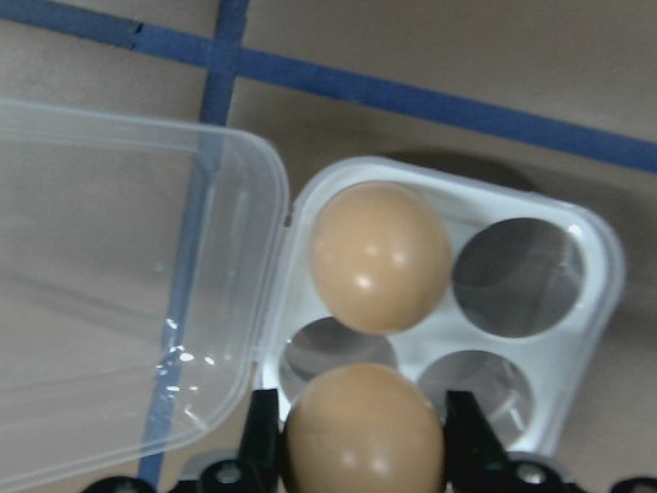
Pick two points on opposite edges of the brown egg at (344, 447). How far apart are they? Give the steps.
True span ≈ 3.8 cm
Opposite edges: (284, 447), (444, 447)
Span in the image = 444 - 284 = 160 px
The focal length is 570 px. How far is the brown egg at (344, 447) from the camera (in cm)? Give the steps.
Depth = focal length · true span / span in the image = 570 · 3.8 / 160 = 13.5 cm
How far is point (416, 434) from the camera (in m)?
0.130
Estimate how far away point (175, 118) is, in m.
0.219
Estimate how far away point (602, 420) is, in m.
0.240
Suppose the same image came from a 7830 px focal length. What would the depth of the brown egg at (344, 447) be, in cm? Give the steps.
Depth = focal length · true span / span in the image = 7830 · 3.8 / 160 = 186.0 cm
